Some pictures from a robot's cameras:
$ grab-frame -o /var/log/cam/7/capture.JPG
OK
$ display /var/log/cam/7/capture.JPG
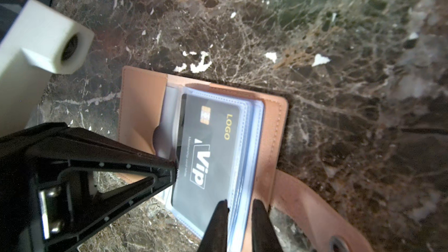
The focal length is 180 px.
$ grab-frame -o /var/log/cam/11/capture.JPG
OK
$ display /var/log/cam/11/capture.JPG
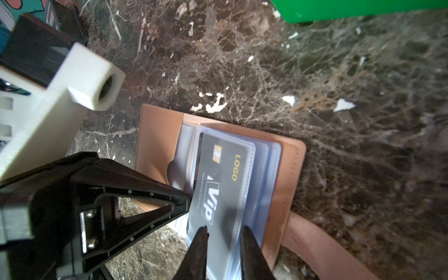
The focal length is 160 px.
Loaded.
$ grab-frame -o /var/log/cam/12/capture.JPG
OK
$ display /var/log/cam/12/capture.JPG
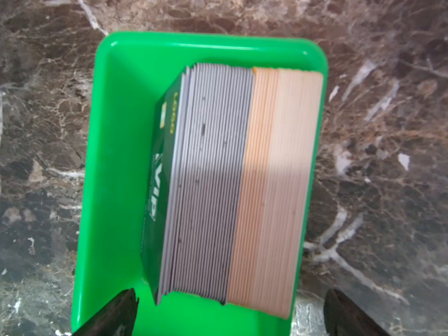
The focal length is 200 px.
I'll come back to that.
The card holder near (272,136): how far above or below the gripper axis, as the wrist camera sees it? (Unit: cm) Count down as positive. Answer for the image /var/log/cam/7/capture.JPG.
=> -2.6
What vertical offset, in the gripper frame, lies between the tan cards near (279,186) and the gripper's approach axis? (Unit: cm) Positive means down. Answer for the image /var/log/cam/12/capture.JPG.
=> -5.4
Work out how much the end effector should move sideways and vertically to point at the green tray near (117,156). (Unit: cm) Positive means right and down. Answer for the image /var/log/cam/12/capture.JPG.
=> (-5.2, -5.6)
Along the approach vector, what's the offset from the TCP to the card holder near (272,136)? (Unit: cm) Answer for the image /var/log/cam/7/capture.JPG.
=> 2.6
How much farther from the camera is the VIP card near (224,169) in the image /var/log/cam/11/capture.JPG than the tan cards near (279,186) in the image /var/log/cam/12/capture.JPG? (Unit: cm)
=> 3.2
